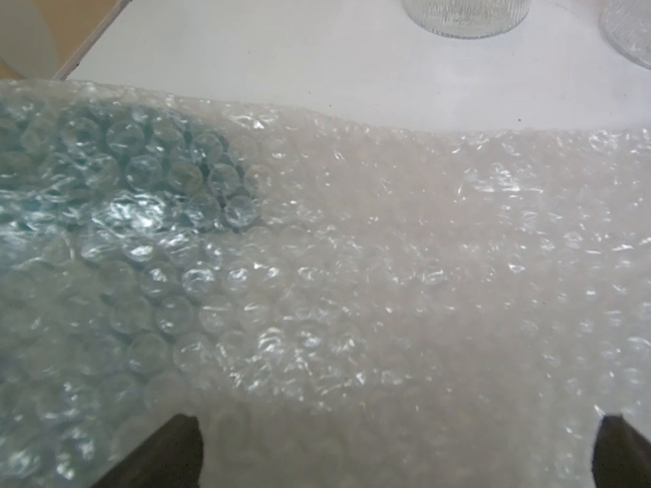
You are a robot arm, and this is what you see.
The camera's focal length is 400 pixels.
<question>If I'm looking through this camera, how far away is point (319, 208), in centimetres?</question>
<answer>17.2 centimetres.</answer>
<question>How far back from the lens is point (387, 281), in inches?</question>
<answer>6.3 inches.</answer>
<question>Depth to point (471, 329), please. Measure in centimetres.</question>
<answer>15.1 centimetres.</answer>
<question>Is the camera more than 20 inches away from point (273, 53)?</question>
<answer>No.</answer>
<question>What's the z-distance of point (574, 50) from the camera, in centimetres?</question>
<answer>22.3 centimetres.</answer>
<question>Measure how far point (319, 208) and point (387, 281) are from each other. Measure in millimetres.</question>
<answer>41 millimetres.</answer>
